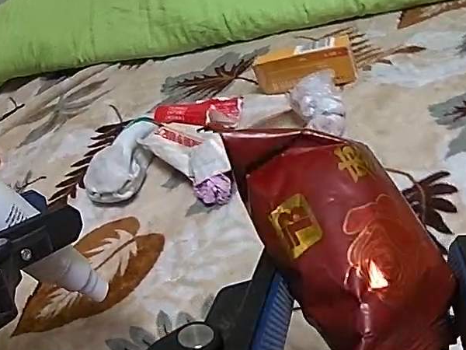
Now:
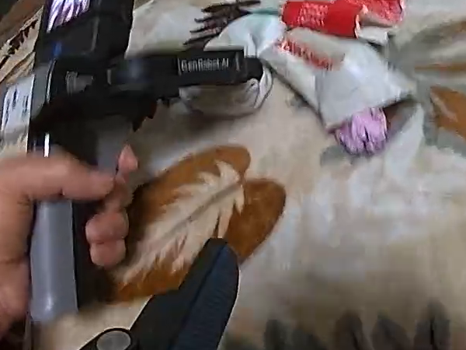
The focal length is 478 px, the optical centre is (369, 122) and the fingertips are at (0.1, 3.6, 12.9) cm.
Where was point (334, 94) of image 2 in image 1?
[202, 160]
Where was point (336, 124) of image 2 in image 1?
[200, 183]
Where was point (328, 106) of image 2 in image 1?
[197, 169]
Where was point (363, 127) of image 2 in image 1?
[215, 185]
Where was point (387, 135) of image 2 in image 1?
[231, 189]
